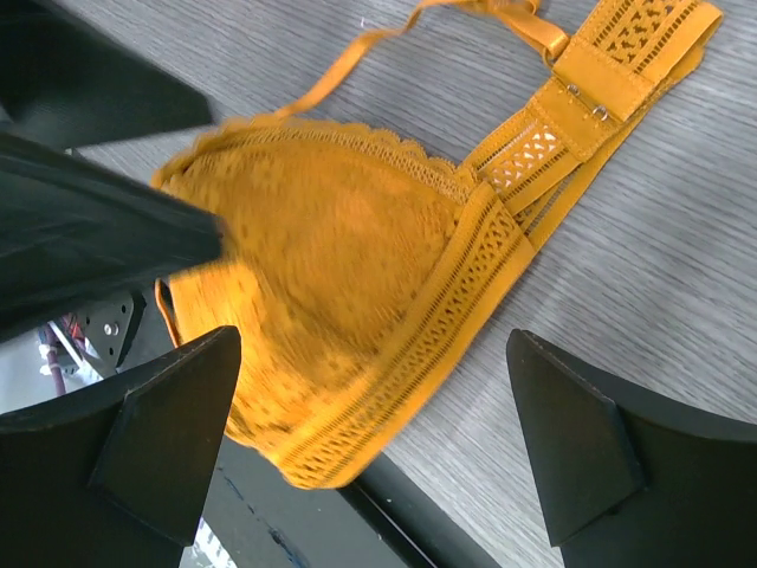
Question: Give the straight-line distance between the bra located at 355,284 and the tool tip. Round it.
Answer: 0.03m

